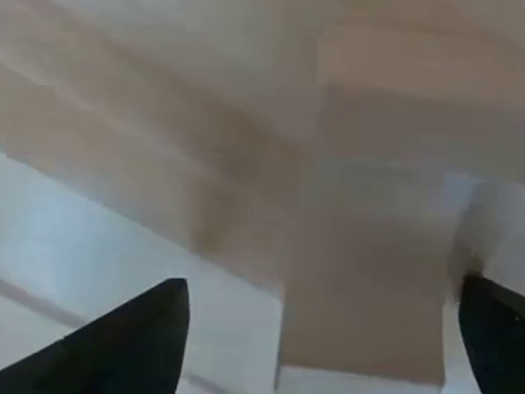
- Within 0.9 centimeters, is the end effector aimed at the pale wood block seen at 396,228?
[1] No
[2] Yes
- [1] No
